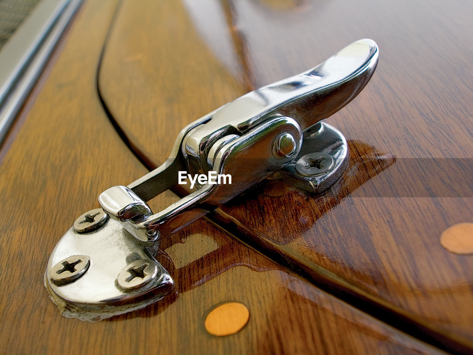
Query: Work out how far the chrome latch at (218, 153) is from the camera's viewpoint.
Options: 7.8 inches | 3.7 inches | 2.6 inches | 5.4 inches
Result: 5.4 inches
